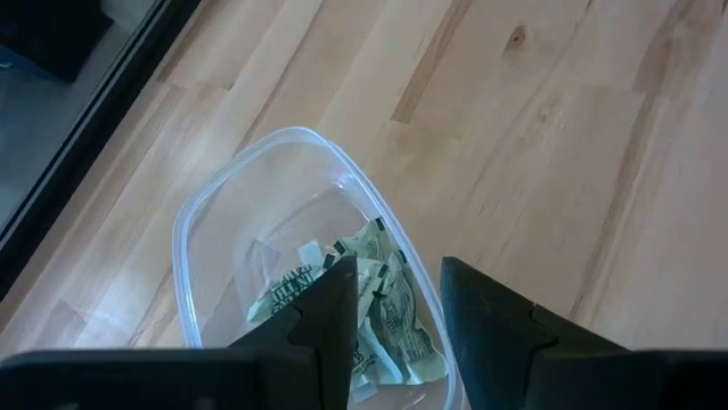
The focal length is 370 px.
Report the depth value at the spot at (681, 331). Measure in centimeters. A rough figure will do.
13 cm.

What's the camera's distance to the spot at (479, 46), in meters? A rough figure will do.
0.21 m.

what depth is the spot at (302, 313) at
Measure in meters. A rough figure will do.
0.07 m.

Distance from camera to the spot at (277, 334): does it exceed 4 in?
No.

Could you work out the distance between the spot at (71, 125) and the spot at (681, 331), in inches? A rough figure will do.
16 in.

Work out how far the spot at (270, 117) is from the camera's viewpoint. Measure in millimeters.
243 mm.

